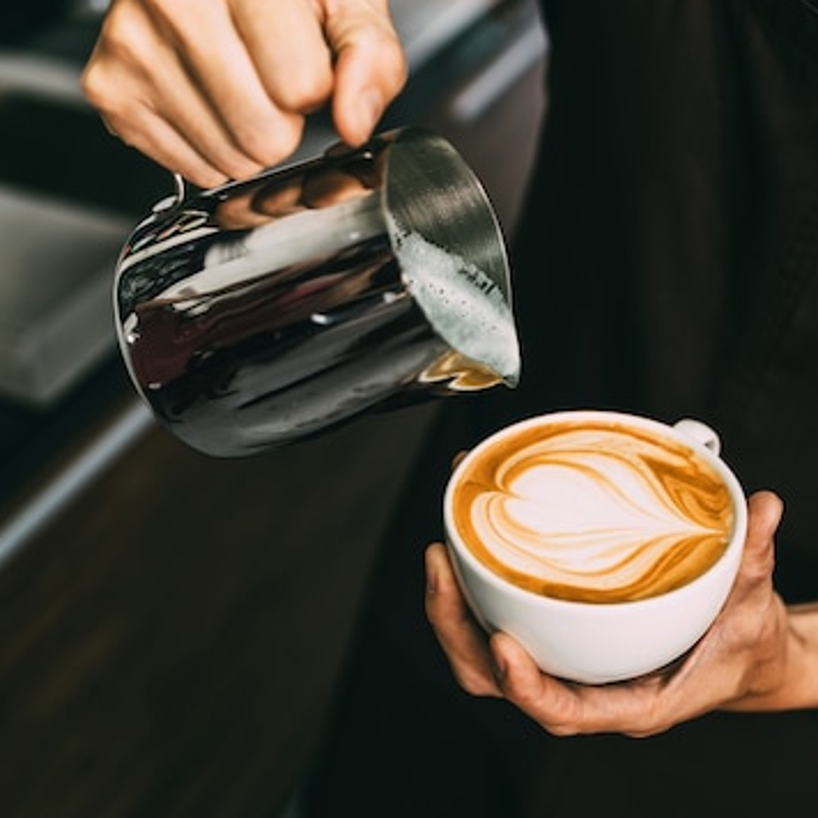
> Roughly how long would you say the stainless steel milk pitcher is?
5.0 in.
> open gripper how much for the stainless steel milk pitcher?
3.2 in.
> Before I do anything, I need to know how wide the white ceramic cup is.
3.6 in.
> How far is the stainless steel milk pitcher from me, looking through this camera?
24.5 in.
